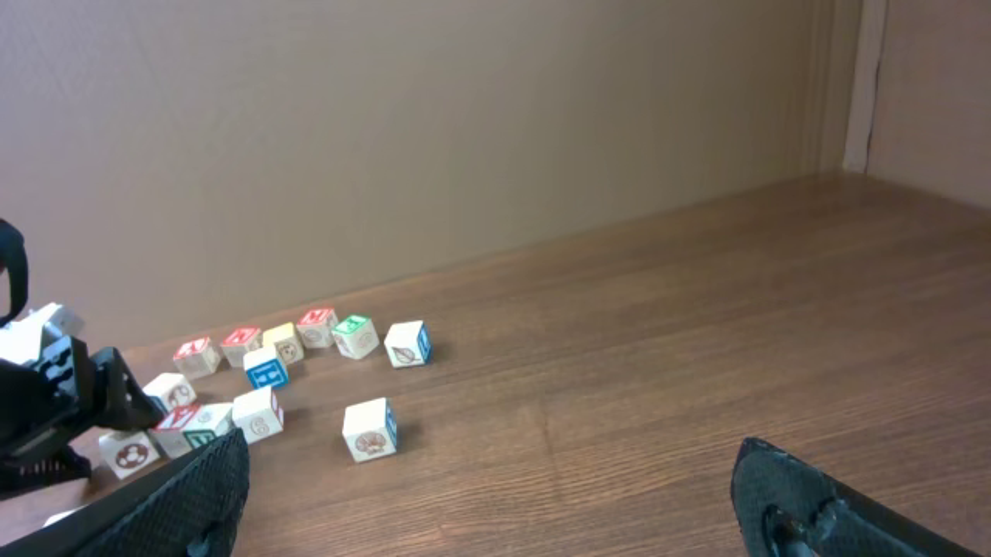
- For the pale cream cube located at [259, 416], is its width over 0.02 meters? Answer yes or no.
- yes
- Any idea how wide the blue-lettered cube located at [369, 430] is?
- approximately 0.037 meters
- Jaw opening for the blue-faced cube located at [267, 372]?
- approximately 0.034 meters
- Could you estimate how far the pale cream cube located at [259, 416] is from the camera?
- approximately 0.396 meters
